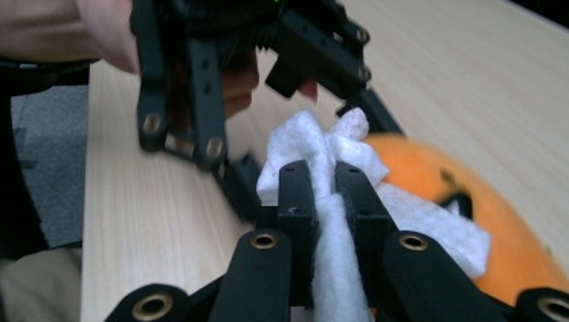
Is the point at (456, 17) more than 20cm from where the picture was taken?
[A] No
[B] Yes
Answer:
B
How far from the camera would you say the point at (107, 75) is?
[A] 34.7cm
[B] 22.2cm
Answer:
A
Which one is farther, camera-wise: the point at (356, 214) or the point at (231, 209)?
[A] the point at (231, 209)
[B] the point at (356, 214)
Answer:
A
